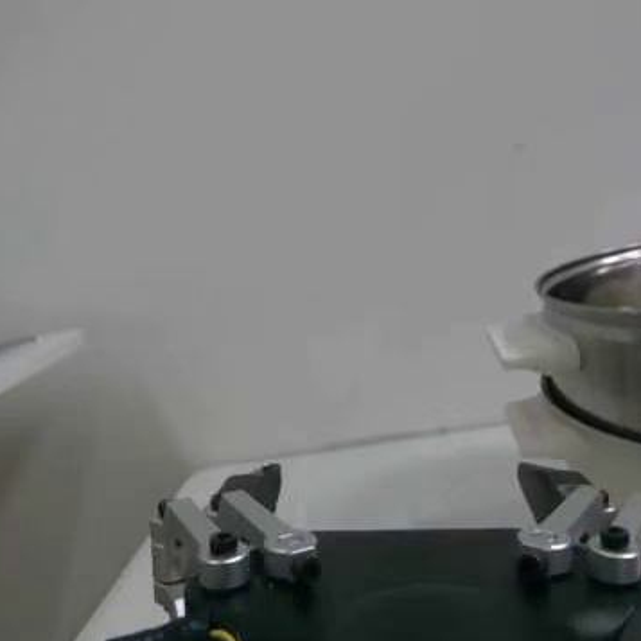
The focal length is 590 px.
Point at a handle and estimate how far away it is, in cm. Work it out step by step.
Position in the image: (534, 347)
Endpoints: (492, 343), (575, 343)
Span in the image = 575 - 492 = 83 px
Actual span: about 5.3 cm
Distance from the camera = focal length * actual span / span in the image = 590 * 5.3 / 83 = 37.7 cm
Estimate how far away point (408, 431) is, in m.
0.737
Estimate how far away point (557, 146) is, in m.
0.651
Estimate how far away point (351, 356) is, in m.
0.717
